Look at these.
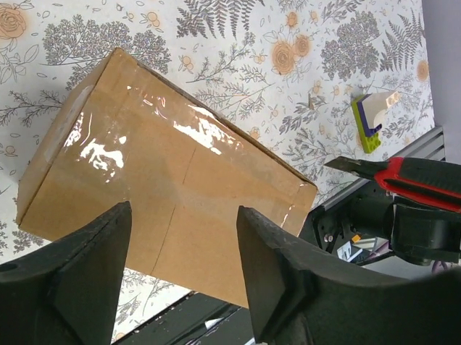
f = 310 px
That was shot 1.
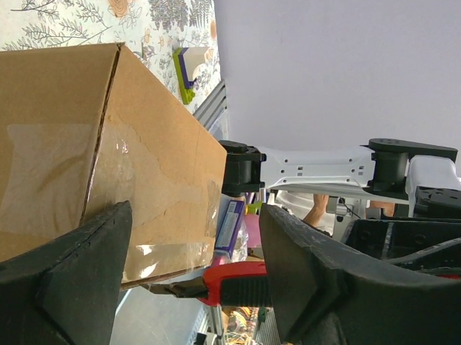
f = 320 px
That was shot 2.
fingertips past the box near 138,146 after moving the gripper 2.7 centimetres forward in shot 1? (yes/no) No.
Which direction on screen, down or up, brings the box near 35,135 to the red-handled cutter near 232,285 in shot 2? Down.
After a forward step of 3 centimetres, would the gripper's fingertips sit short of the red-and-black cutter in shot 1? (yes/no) No.
